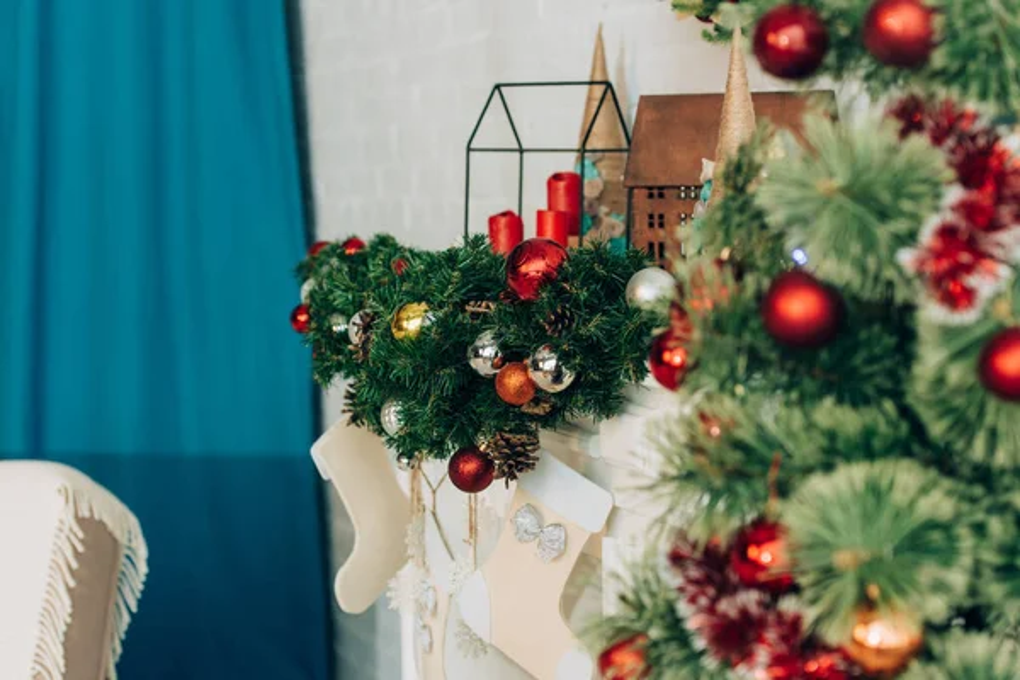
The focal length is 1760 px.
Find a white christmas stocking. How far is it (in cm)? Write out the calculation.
Position in the image: (364, 512)
Endpoints: (354, 427), (374, 600)
Size in pixels = √((374 − 354)² + (600 − 427)²) = 174 px
Real size ≈ 38.9 cm
Distance from the camera = focal length × real size ÷ size in pixels = 1760 × 38.9 ÷ 174 = 393.5 cm
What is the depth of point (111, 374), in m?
5.323
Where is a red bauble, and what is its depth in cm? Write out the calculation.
Position in the image: (801, 310)
Endpoints: (769, 289), (835, 332)
Size in pixels = √((835 − 769)² + (332 − 289)²) = 79 px
Real size ≈ 8.6 cm
Distance from the camera = focal length × real size ÷ size in pixels = 1760 × 8.6 ÷ 79 = 191.6 cm
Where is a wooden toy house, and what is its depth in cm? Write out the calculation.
Position in the image: (682, 160)
Endpoints: (629, 223), (760, 92)
Size in pixels = √((760 − 629)² + (223 − 92)²) = 185 px
Real size ≈ 34.1 cm
Distance from the camera = focal length × real size ÷ size in pixels = 1760 × 34.1 ÷ 185 = 324.4 cm
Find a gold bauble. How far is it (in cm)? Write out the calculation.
Position in the image: (883, 641)
Endpoints: (844, 646), (922, 638)
Size in pixels = √((922 − 844)² + (646 − 638)²) = 78 px
Real size ≈ 8.4 cm
Distance from the camera = focal length × real size ÷ size in pixels = 1760 × 8.4 ÷ 78 = 189.5 cm
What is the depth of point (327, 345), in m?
3.630
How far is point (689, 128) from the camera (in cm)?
323.6
